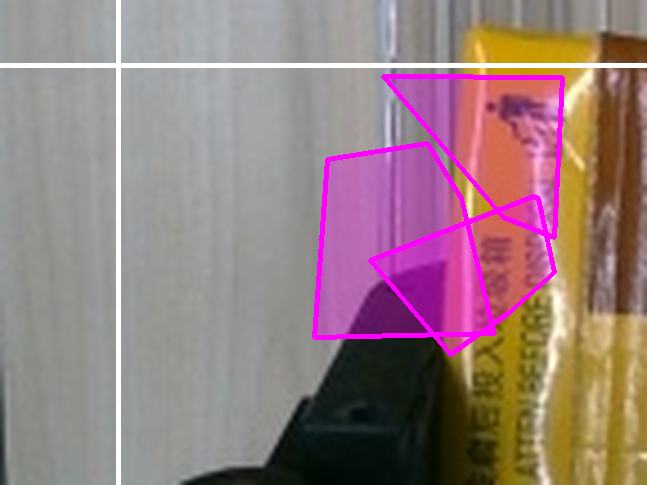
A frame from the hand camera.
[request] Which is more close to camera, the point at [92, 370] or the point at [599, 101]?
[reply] The point at [599, 101]
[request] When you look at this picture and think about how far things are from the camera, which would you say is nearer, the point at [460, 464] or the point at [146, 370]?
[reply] The point at [460, 464]
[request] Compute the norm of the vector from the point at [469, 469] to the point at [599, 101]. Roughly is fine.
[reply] 3 centimetres
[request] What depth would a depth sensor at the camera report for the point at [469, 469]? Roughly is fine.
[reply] 7 centimetres
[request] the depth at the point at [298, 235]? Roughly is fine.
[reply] 25 centimetres
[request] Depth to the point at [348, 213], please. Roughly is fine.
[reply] 24 centimetres
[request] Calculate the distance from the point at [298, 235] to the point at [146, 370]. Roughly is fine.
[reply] 5 centimetres
